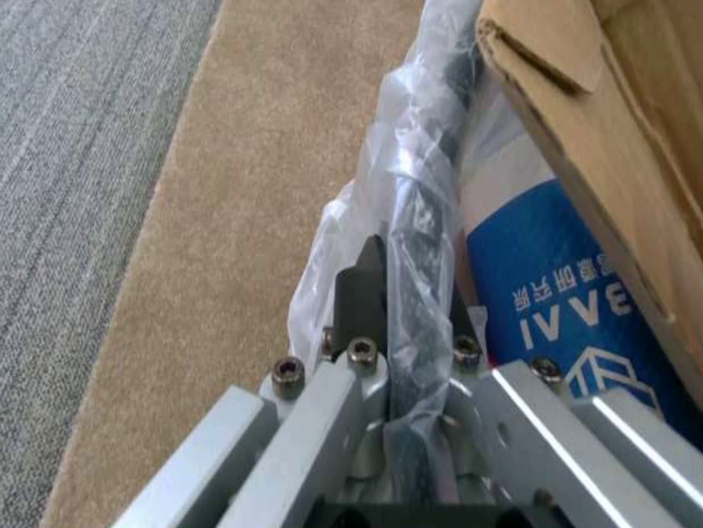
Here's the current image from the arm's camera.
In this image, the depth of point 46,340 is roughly 390 millimetres.
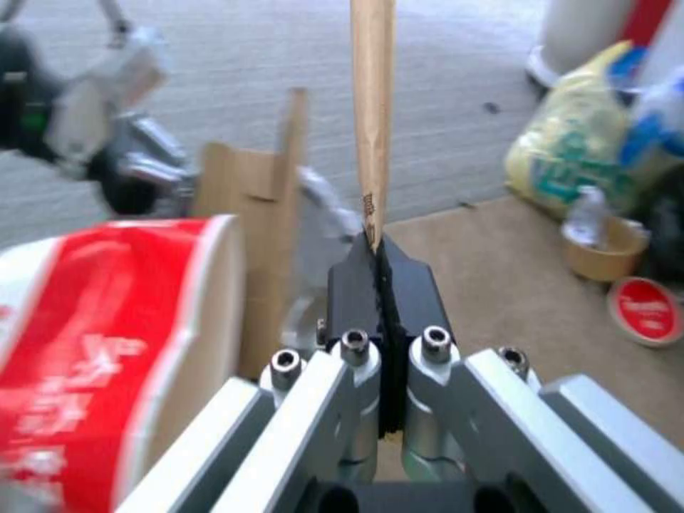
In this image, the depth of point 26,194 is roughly 744 millimetres.
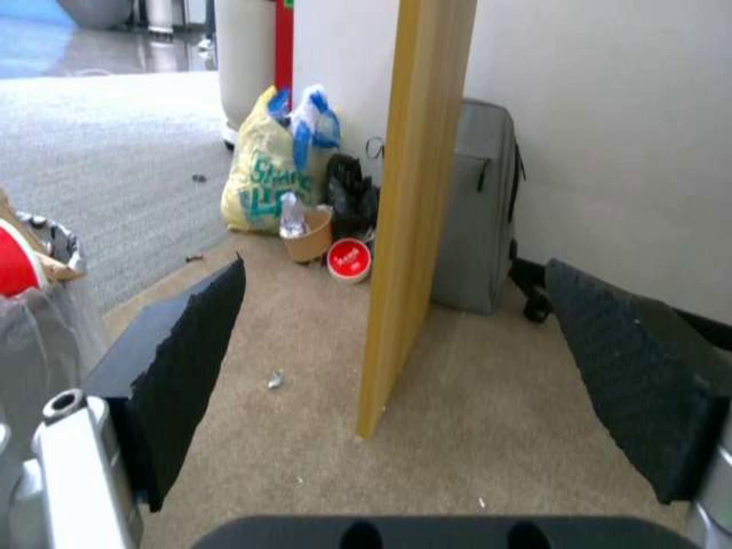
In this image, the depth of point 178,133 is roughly 1808 millimetres.
